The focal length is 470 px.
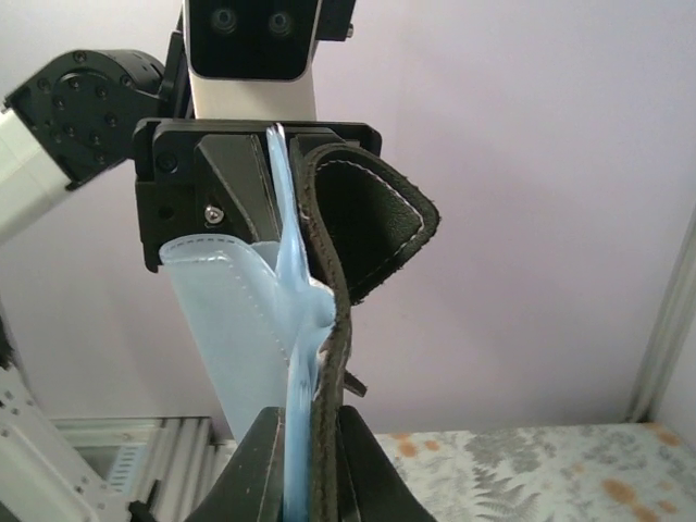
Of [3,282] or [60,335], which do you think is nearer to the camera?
[3,282]

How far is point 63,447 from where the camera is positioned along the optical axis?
38.2cm

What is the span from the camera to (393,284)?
68.8cm

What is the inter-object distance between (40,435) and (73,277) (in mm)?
329

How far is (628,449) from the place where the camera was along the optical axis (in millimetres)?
741

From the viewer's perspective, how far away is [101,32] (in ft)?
1.67

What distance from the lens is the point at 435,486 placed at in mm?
662

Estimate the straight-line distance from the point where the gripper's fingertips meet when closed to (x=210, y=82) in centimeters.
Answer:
13.8

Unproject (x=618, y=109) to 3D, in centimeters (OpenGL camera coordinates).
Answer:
(33.6, 19.0, -61.5)

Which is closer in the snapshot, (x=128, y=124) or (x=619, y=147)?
(x=128, y=124)

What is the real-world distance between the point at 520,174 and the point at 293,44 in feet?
1.75

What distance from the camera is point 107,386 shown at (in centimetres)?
71.8

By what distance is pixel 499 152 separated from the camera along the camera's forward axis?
622 millimetres

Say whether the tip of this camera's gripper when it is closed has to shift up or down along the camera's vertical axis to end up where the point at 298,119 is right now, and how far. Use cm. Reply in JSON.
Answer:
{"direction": "up", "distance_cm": 9.3}

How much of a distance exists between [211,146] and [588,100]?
0.59 metres

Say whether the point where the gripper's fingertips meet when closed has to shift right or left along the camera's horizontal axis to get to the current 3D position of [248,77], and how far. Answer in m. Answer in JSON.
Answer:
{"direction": "left", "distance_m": 0.031}

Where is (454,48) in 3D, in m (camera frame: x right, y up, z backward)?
(0.123, 0.250, -0.562)

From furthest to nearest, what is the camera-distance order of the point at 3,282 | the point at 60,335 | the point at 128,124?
the point at 60,335 > the point at 3,282 > the point at 128,124

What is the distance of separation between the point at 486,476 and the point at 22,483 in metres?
0.58

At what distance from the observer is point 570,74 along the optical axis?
1.937 feet

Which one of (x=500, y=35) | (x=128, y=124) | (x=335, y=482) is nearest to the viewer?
(x=335, y=482)

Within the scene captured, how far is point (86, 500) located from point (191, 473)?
29.2 cm

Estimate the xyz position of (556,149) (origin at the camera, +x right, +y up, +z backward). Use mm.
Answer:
(267, 144, -628)

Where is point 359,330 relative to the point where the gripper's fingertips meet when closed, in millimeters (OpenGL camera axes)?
(23, -70, -620)

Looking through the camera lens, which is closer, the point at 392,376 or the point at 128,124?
the point at 128,124

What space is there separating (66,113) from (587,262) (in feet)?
2.26

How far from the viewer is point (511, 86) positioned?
0.59 meters
